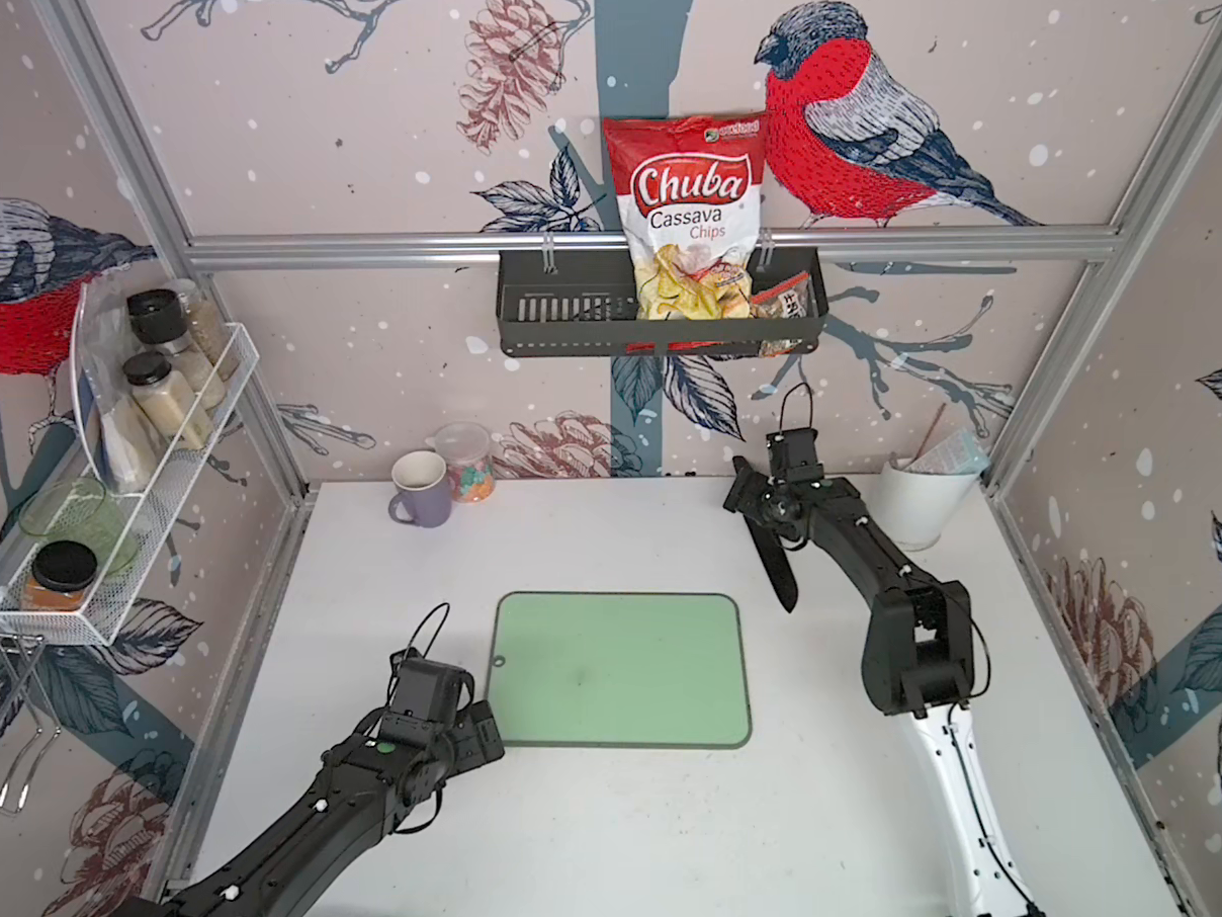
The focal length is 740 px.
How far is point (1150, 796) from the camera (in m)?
0.928
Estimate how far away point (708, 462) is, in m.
1.254
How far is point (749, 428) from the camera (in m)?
1.224
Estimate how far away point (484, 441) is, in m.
1.167
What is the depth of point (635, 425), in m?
1.214
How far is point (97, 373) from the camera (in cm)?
69.0
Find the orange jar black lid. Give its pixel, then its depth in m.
(60, 575), 0.602 m
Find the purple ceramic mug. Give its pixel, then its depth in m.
(421, 477), 1.136 m
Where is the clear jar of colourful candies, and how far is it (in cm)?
(465, 452), 115.1 cm
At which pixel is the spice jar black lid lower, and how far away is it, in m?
(157, 388), 0.768 m
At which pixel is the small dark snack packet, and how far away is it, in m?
(793, 299), 0.870 m
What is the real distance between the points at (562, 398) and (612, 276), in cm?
30.9
